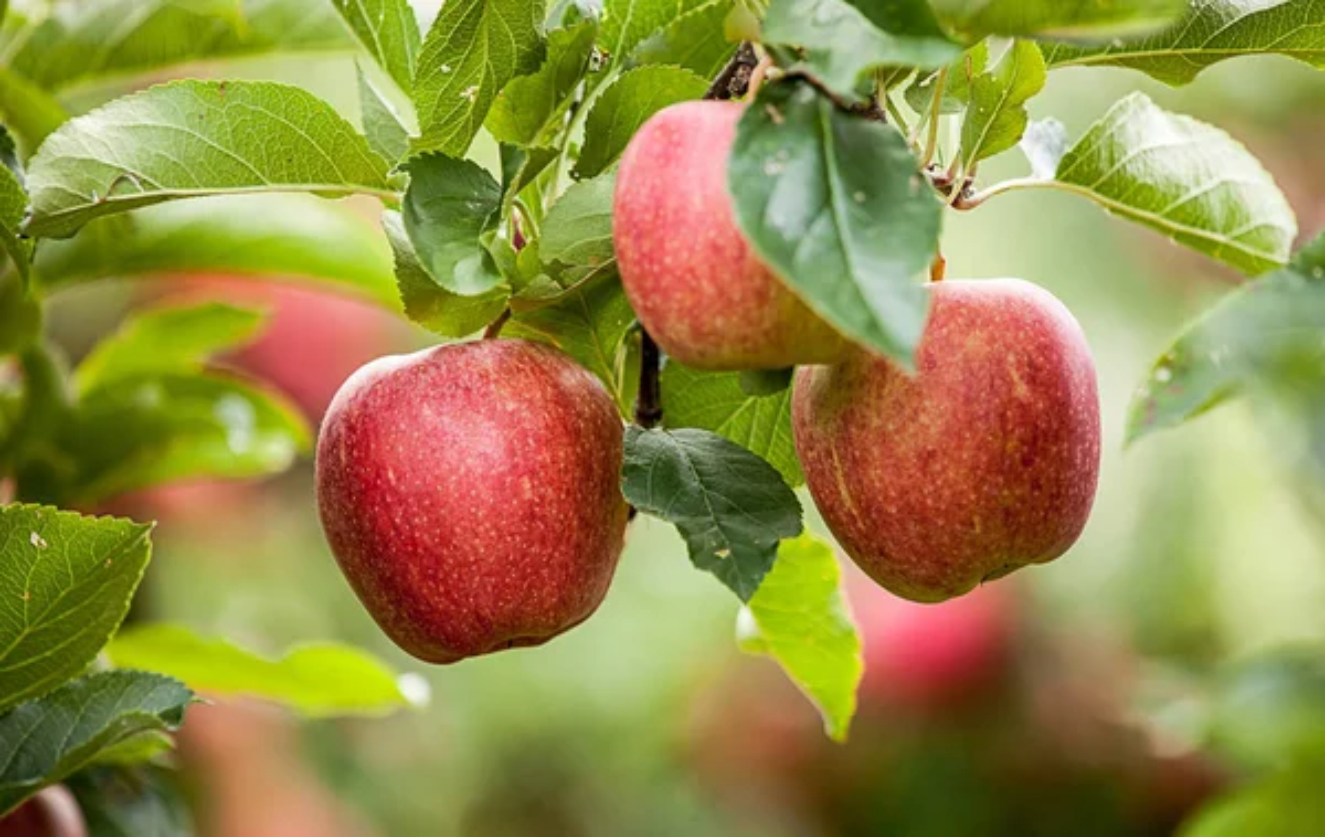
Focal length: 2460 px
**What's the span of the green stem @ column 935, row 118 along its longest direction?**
Roughly 23 mm at its longest.

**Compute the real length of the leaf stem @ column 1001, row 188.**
27 mm.

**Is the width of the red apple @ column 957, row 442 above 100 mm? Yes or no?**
No

